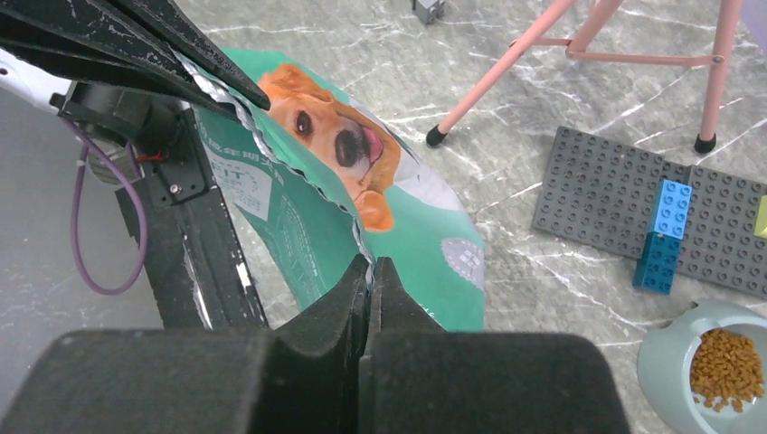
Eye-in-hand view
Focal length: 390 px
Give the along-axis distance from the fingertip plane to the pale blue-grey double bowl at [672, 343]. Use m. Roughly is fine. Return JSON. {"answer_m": 0.08}
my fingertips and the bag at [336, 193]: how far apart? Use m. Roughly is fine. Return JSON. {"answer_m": 0.03}
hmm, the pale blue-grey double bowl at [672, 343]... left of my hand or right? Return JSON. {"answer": "right"}
